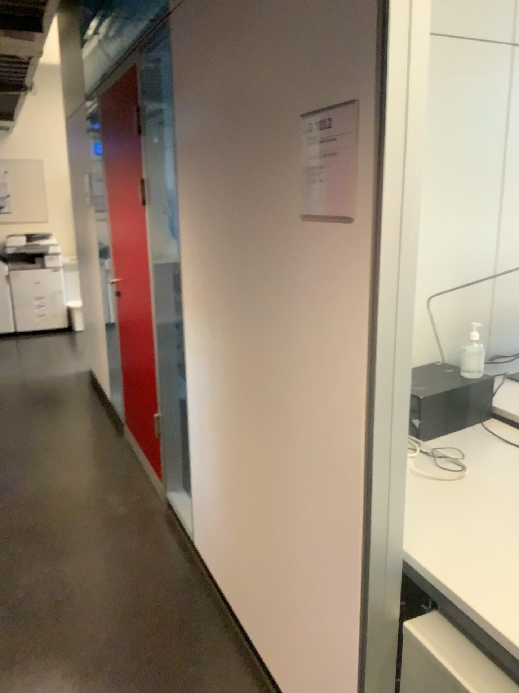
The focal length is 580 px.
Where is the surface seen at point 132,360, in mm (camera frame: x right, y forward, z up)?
(-680, 3137, -114)

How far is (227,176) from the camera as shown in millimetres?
1656

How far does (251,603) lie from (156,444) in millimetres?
1270

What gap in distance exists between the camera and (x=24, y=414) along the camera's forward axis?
169 inches

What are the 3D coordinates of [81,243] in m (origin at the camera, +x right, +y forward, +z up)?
(-1.28, 4.20, 0.69)

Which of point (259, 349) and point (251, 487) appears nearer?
point (259, 349)

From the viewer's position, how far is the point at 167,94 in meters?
2.08

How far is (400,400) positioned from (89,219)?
11.1ft

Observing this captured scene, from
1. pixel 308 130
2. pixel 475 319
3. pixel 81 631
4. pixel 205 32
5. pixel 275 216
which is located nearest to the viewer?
pixel 308 130

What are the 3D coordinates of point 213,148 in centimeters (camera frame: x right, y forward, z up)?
(-13, 173, 56)

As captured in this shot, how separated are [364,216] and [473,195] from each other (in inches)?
67.7

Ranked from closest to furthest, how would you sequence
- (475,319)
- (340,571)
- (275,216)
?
(340,571), (275,216), (475,319)

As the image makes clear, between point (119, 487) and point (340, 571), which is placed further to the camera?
point (119, 487)

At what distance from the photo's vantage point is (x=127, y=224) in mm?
2877

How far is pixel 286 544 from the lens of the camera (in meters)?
1.56

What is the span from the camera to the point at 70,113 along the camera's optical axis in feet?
12.9

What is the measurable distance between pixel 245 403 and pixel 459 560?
2.32 ft

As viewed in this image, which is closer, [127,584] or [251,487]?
[251,487]

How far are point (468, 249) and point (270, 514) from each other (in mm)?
1661

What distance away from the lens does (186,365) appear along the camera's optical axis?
2227mm

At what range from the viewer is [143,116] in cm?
246

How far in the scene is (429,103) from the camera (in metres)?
2.39

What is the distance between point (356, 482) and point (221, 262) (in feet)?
2.76
